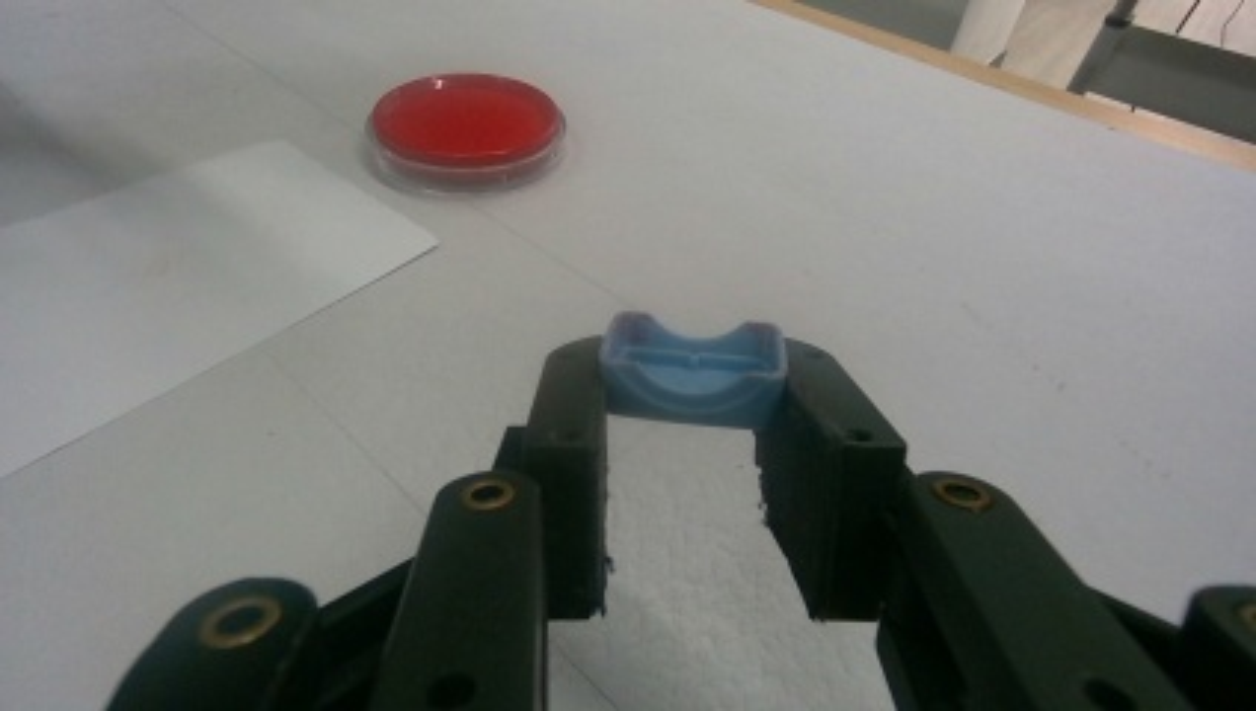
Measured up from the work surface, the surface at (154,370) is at 0.0 cm.
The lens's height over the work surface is 14.0 cm.
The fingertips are 5.5 cm off the work surface.
